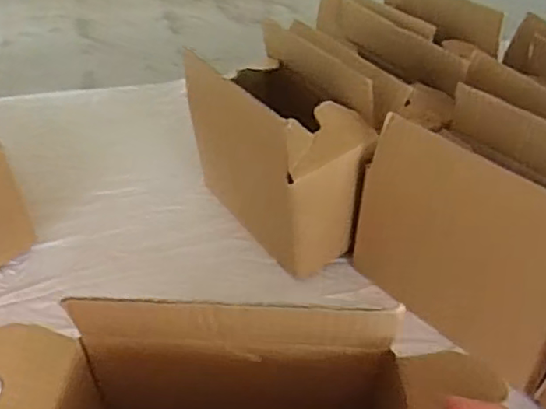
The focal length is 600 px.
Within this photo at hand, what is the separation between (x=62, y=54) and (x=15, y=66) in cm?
19.4

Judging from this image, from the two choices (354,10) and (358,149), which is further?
(354,10)

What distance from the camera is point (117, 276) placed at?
56.1cm

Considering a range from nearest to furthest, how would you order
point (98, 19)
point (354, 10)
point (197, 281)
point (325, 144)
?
1. point (325, 144)
2. point (197, 281)
3. point (354, 10)
4. point (98, 19)

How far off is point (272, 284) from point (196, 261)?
81mm

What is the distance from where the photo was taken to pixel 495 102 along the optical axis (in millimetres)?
473

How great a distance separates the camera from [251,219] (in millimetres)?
561

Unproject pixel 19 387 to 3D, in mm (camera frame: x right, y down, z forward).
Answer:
(-128, 93, 298)

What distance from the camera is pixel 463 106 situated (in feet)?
1.619

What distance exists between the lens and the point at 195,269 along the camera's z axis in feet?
1.865

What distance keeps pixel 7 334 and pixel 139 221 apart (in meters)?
0.316

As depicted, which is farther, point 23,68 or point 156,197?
point 23,68

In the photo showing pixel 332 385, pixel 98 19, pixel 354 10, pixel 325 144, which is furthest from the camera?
pixel 98 19

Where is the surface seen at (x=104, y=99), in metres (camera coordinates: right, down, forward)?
(-0.224, -0.139, 0.787)

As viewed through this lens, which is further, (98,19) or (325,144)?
(98,19)

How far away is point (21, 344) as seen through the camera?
311 mm

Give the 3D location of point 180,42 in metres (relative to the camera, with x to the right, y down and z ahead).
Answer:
(-0.376, -0.658, 2.409)

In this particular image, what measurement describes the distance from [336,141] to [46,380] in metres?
0.286

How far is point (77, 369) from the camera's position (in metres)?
0.331

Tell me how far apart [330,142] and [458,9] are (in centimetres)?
25.9

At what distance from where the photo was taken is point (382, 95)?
489 mm

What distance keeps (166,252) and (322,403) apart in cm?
22.7

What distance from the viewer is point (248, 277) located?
555 mm
